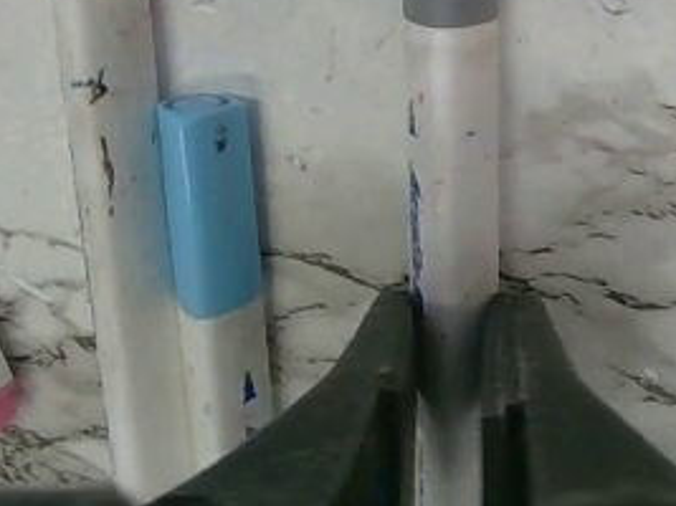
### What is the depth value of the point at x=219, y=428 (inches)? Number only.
6.1

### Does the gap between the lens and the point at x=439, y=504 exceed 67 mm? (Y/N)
Y

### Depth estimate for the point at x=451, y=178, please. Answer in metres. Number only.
0.134

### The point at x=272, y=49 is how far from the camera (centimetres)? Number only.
14.3

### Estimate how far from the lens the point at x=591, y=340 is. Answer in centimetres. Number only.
15.0

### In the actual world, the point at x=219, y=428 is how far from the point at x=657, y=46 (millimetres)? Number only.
85

